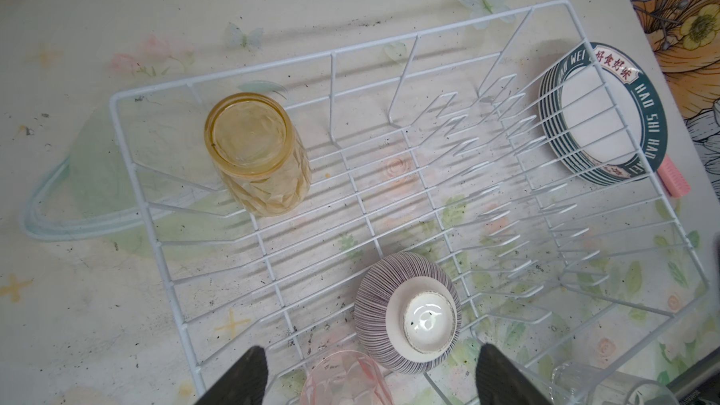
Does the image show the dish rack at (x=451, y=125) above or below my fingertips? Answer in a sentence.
The dish rack at (x=451, y=125) appears above the fingertips in the image.
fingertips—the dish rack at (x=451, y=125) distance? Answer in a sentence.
The dish rack at (x=451, y=125) lies roughly 341mm from the fingertips.
